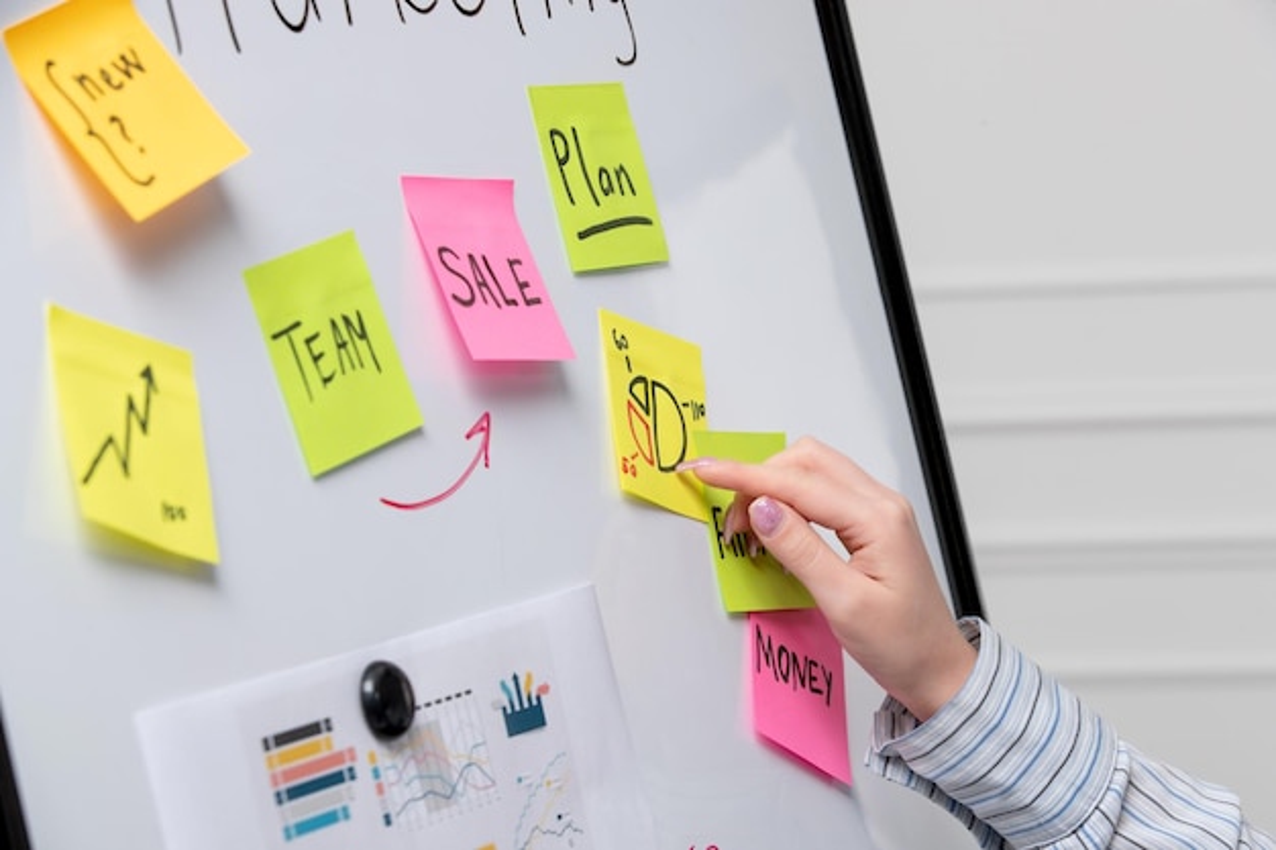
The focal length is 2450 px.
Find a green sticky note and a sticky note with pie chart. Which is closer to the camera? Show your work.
Green sticky note: at (333, 351), depth ≈ 84.1 cm
Sticky note with pie chart: at (653, 410), depth ≈ 96.7 cm
Compare the depths: 84.1 < 96.7
Closer to the camera: green sticky note
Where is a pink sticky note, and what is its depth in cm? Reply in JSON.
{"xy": [486, 268], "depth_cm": 90.5}
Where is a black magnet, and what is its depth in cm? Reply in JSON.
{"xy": [386, 700], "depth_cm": 82.3}
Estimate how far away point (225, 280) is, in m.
0.813
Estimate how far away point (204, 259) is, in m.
0.809
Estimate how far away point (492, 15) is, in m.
0.938
